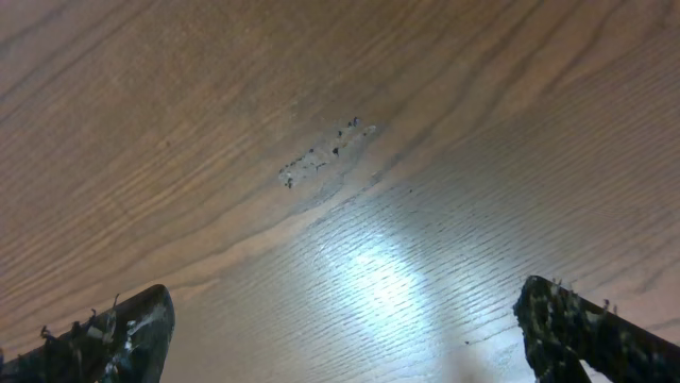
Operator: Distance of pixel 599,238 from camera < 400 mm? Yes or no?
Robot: Yes
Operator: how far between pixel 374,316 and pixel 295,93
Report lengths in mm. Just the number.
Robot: 195
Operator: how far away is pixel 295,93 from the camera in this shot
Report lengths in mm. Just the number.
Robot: 240
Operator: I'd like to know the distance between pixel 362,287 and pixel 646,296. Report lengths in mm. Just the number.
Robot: 226
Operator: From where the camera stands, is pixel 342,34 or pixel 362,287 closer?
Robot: pixel 342,34
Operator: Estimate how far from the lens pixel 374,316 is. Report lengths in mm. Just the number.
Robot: 296
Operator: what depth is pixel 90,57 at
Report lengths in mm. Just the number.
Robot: 240
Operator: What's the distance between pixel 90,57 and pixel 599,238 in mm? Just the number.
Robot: 396
